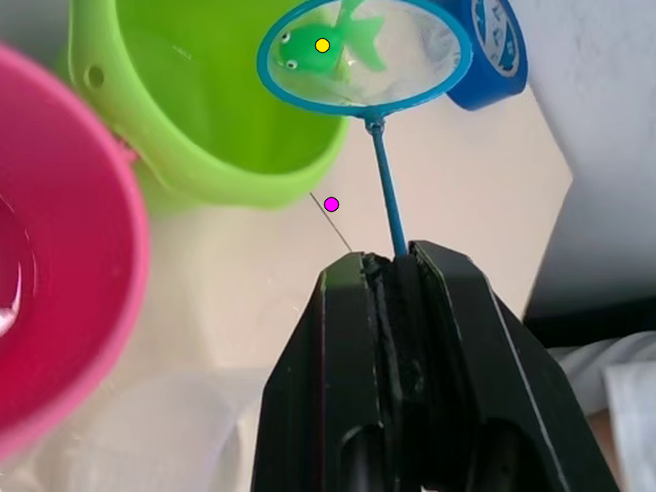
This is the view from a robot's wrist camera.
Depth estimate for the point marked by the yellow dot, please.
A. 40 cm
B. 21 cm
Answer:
B
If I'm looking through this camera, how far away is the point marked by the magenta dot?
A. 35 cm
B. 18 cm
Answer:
A
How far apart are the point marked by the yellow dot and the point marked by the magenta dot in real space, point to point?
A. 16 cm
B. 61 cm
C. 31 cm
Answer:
A
